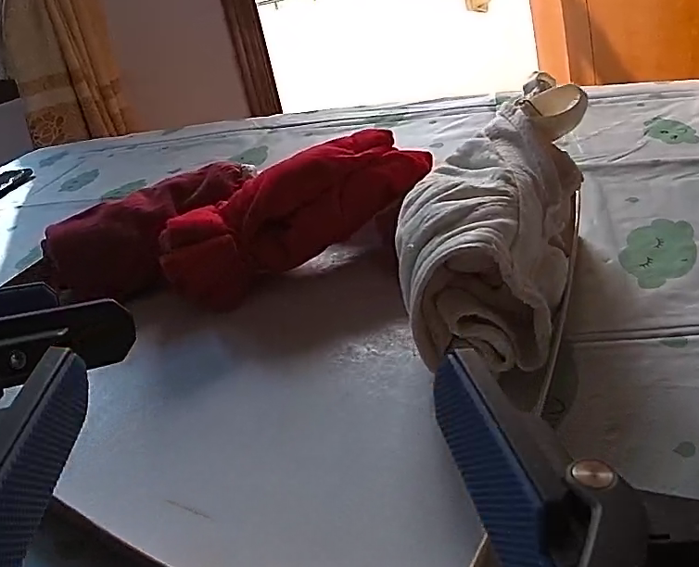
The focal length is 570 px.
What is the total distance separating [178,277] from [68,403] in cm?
18.7

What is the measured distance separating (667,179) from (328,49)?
97.55 inches

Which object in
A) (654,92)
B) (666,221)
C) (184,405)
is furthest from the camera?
(654,92)

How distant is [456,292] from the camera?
0.628 ft

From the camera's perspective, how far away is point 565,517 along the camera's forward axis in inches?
2.91

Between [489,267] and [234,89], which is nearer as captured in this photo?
[489,267]

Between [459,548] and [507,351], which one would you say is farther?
[507,351]

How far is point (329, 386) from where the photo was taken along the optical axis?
0.771ft

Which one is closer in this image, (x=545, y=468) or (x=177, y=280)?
(x=545, y=468)

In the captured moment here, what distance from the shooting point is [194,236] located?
27.5cm

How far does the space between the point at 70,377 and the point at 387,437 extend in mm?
130

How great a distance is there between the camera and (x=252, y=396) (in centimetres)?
23.6

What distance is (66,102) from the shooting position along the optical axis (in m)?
1.011

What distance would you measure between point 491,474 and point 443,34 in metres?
2.865

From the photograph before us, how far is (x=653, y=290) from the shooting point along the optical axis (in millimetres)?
245

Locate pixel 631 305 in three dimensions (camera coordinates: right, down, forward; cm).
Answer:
(13.0, 1.4, 23.9)

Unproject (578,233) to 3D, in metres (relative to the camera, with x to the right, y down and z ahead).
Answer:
(0.125, -0.024, 0.292)

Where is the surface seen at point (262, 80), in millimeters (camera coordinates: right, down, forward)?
(-184, -443, 1180)

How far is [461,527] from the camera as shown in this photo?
0.536 feet

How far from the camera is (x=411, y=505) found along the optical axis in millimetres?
176

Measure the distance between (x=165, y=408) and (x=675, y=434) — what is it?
0.670 feet

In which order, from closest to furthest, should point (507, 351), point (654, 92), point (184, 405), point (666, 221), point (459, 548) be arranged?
1. point (459, 548)
2. point (507, 351)
3. point (184, 405)
4. point (666, 221)
5. point (654, 92)

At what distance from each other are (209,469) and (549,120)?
0.196m
